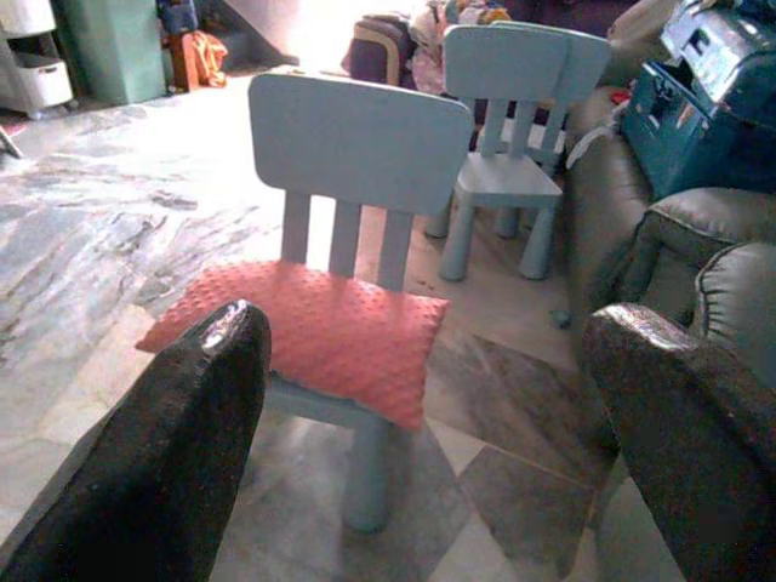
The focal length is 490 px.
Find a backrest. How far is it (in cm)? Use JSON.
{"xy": [352, 142], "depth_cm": 80.4}
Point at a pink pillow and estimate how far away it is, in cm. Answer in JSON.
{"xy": [352, 338], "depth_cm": 69.8}
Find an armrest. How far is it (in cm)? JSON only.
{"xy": [691, 412], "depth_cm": 7.0}
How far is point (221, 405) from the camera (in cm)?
7.7
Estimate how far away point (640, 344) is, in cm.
8.2
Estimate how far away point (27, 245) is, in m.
1.459
